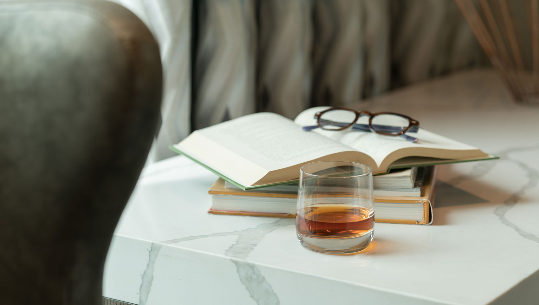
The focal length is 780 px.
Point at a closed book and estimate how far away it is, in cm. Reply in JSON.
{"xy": [289, 203], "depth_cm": 76.6}
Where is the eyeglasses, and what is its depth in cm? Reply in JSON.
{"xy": [365, 122], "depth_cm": 88.4}
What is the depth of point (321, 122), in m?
0.867
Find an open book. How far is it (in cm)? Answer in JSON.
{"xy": [297, 147], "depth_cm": 78.0}
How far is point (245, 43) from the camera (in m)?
1.086
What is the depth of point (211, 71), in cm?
106.4
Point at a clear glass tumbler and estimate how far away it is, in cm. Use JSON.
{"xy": [334, 207], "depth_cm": 67.7}
